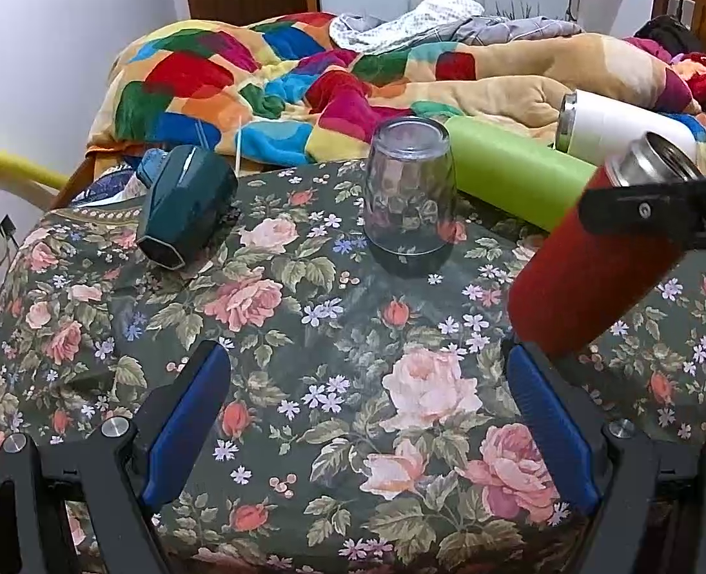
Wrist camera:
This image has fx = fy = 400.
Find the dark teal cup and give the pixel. <185, 206>
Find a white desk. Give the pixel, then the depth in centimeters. I can't tell, because I don't see any white desk.
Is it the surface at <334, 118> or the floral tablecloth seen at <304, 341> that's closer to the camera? The floral tablecloth seen at <304, 341> is nearer.
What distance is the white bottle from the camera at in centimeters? About 26.5 cm from the camera.
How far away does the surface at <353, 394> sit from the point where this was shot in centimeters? Estimated at 23.4 cm.
